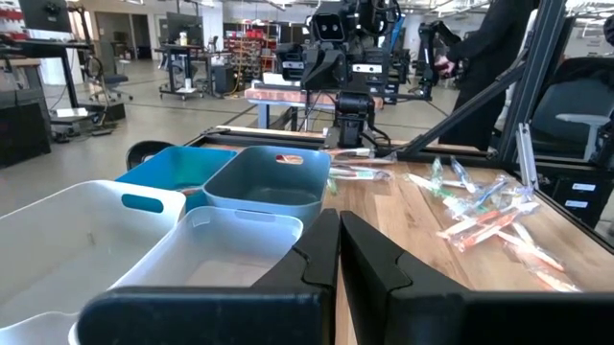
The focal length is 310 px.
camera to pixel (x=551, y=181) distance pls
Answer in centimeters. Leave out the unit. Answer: 77.1
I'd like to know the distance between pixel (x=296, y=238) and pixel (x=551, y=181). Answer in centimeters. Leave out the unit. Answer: 74.2
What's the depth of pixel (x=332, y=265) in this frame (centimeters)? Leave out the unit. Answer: 6.8
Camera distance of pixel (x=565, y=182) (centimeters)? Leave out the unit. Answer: 76.3
